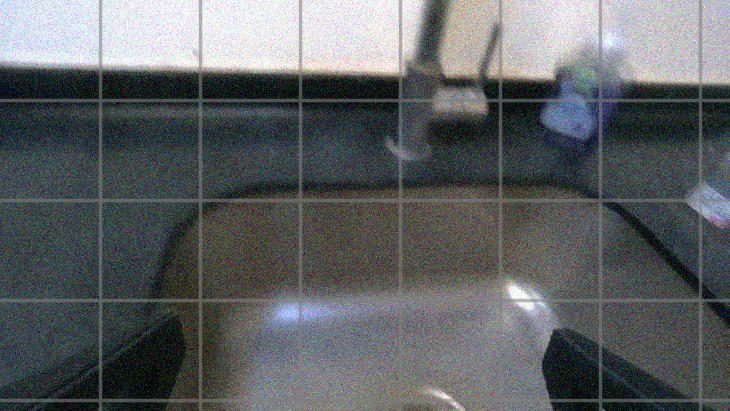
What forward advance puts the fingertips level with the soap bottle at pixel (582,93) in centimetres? 35.4 centimeters.
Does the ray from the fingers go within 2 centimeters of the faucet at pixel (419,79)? Nope.
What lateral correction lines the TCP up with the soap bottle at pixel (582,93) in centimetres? Right by 23.4 centimeters.
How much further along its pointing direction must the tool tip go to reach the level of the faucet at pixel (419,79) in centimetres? 29.7 centimeters.
